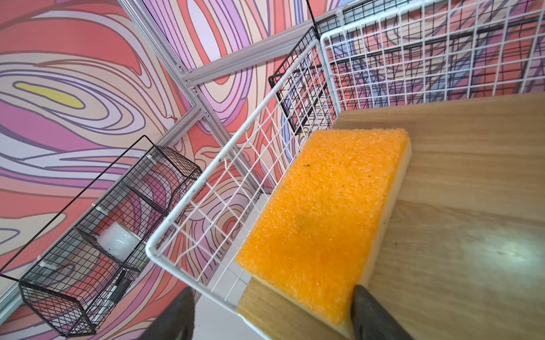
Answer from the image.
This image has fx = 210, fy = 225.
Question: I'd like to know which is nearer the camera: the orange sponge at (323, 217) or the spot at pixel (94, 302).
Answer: That's the orange sponge at (323, 217).

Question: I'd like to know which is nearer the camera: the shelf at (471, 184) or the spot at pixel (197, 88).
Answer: That's the shelf at (471, 184).

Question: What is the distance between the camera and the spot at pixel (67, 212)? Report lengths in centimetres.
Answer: Estimated at 46.2 cm.

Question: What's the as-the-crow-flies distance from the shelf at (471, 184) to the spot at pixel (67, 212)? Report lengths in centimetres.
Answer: Around 66.0 cm, point to point.

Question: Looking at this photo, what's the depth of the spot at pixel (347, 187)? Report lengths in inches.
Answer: The camera is 4.9 in from the spot at pixel (347, 187).

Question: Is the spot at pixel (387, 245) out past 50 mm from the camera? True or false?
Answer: true

